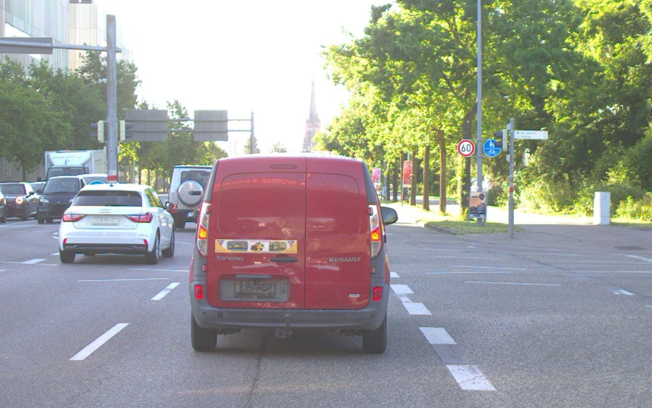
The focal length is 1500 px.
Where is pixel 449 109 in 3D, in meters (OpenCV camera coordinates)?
(5.12, -3.89, 62.28)

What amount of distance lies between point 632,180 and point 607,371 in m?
46.9

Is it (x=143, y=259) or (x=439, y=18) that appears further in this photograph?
(x=439, y=18)

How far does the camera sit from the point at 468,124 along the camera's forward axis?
196ft

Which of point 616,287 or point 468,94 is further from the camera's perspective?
point 468,94

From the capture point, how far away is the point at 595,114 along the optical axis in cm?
7164

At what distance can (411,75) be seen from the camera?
2200 inches

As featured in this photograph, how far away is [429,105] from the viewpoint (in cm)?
6597

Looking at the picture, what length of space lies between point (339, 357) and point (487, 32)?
46030 millimetres

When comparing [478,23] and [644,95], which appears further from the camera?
[644,95]

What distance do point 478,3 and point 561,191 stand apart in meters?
20.4

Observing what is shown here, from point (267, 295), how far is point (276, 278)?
160 mm

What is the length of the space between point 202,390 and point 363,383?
1308 millimetres

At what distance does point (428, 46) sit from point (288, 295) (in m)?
41.1

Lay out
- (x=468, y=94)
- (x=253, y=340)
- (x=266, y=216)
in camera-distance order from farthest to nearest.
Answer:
(x=468, y=94), (x=253, y=340), (x=266, y=216)

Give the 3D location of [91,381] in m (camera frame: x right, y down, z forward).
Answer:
(-1.75, 1.31, 11.19)

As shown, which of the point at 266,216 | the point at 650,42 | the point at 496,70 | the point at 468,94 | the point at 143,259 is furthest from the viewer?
the point at 650,42

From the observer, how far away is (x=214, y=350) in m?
12.8

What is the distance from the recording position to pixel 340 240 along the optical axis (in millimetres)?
12458

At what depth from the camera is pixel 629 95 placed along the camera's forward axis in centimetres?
7009

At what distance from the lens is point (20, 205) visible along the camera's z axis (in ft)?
179

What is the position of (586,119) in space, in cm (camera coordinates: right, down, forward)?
(1242, -397, 7180)

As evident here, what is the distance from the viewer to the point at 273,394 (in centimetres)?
1069
